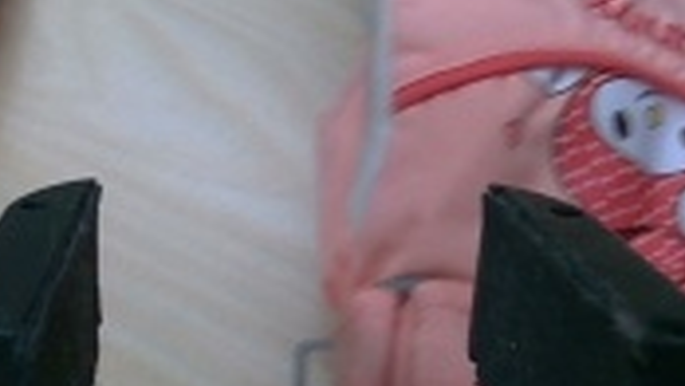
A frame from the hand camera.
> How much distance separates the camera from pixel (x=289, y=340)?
177 millimeters.
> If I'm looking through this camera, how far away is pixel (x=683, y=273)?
144 millimeters.
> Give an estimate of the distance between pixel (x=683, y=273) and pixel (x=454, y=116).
43 millimeters.
